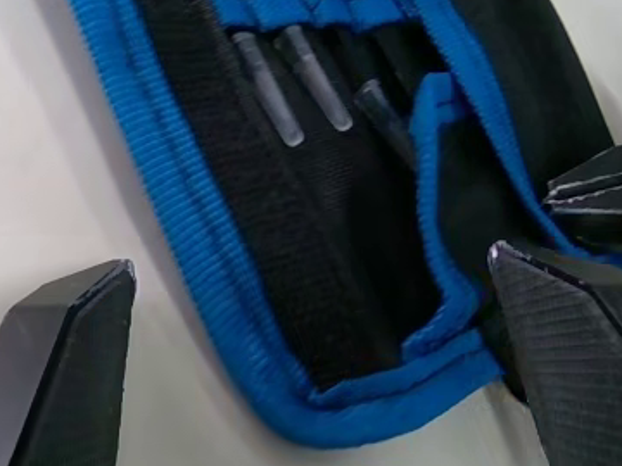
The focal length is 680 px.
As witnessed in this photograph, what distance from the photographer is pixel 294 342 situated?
0.12 meters

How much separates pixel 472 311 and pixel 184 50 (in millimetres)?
77

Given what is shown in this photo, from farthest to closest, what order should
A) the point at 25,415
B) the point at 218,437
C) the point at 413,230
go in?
the point at 413,230 > the point at 218,437 > the point at 25,415

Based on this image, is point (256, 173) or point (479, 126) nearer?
point (256, 173)

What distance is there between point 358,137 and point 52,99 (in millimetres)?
63

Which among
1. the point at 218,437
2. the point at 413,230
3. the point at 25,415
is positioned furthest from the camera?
the point at 413,230

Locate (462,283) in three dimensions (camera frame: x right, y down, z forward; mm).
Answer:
(30, 10, 142)

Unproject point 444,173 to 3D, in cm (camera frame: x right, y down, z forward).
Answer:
(2.9, -1.3, 15.4)

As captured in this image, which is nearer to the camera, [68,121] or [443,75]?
[68,121]

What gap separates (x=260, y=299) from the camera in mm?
115

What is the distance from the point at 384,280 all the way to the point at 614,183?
0.210 feet

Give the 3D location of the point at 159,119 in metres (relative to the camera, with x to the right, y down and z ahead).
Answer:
(-0.026, -0.019, 0.115)

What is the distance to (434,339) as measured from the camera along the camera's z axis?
134mm

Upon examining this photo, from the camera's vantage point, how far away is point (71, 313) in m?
0.07

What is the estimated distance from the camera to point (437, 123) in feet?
0.52

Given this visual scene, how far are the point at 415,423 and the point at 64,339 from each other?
3.02 inches

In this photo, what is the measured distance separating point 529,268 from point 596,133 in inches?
4.33

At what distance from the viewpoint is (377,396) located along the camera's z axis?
0.403 ft

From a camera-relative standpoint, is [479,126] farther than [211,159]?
Yes

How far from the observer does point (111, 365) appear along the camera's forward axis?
0.263 ft

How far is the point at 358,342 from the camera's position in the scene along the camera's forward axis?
122 millimetres

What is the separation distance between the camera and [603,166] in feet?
0.53

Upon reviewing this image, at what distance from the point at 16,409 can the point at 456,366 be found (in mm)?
94
